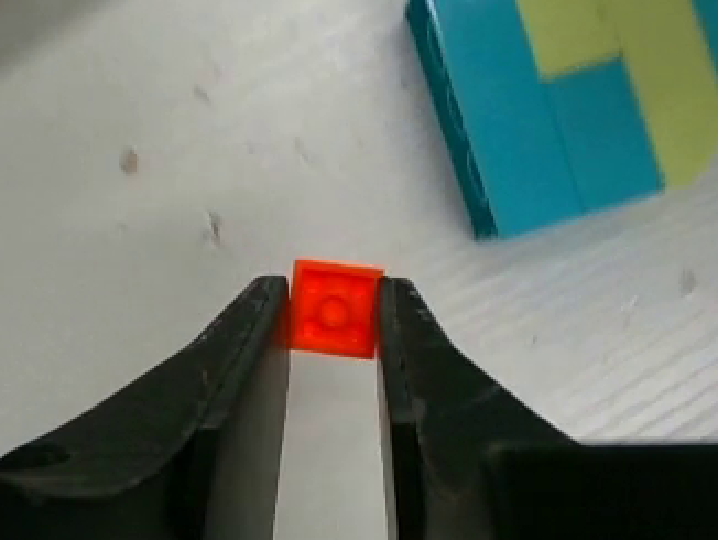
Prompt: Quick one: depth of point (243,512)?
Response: It's roughly 8.9cm from the lens.

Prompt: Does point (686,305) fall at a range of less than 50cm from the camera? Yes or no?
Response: Yes.

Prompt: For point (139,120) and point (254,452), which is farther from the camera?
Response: Farther: point (139,120)

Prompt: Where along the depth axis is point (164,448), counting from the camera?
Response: Point (164,448) sits about 7.8cm away.

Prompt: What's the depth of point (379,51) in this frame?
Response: Depth: 21.7cm.

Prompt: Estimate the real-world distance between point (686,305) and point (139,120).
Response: The distance is about 14.6cm.

